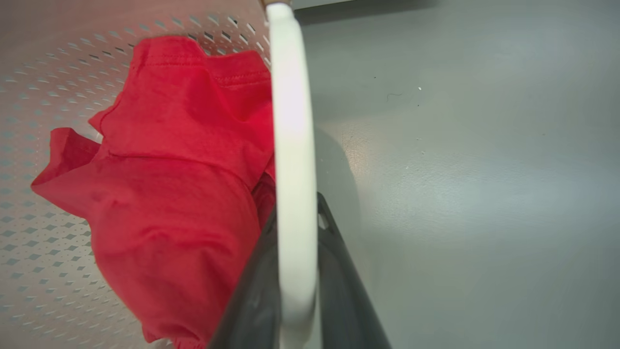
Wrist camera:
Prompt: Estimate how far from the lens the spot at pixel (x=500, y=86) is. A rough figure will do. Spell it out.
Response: Nineteen centimetres

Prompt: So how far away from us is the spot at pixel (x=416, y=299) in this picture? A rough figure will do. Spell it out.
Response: Twenty centimetres

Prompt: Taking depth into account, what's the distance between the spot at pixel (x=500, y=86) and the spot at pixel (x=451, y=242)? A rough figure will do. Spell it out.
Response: Fourteen centimetres

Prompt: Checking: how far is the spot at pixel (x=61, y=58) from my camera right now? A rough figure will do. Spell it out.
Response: Sixteen centimetres

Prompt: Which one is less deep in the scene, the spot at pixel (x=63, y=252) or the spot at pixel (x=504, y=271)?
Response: The spot at pixel (x=504, y=271)

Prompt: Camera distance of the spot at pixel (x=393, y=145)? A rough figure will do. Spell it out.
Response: Twenty-one centimetres

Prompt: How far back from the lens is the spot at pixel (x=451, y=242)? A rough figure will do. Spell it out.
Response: Twenty centimetres

